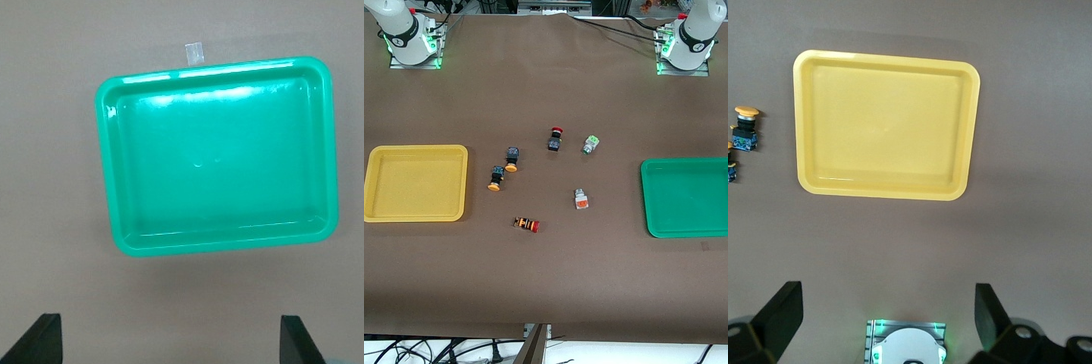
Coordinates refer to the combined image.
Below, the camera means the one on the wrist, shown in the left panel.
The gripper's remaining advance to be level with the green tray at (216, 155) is 40.7 centimetres.
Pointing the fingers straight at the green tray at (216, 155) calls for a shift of 4.2 centimetres to the right and 6.9 centimetres up.
